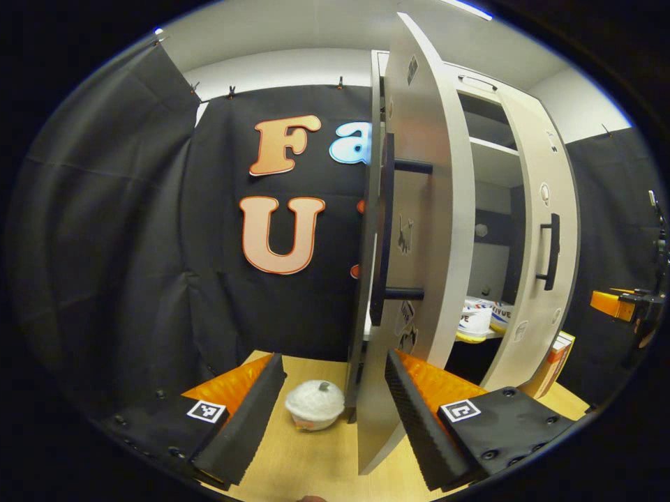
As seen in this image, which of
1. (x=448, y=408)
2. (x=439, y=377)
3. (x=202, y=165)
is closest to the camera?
(x=448, y=408)

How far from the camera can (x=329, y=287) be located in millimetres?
832

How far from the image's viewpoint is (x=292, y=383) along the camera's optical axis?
609 millimetres

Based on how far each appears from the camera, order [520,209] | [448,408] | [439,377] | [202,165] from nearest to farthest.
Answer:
[448,408], [439,377], [520,209], [202,165]

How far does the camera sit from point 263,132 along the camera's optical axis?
2.729 ft

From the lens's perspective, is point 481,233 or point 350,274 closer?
point 481,233

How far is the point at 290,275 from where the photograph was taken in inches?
32.78

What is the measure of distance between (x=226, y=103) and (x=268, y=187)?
0.70 m

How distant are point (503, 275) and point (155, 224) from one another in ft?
4.14

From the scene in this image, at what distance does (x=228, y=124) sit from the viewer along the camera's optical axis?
84.0 centimetres

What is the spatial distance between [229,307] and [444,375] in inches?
36.88

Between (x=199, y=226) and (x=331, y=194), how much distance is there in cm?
55.3

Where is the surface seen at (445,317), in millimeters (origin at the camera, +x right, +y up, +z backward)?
(68, -46, -120)

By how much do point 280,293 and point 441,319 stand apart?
783 mm

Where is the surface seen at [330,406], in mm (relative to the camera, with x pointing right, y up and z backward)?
(-9, -361, -351)

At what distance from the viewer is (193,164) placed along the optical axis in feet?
2.50

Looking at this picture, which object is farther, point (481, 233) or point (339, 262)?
point (339, 262)

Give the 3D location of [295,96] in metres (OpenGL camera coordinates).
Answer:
(-0.195, 0.876, -0.848)

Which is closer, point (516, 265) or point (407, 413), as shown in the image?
point (407, 413)

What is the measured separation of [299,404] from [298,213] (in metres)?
0.69

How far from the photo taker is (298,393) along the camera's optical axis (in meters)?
0.37

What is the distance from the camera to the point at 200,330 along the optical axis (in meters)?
0.78

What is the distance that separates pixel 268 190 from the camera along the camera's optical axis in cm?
82.5
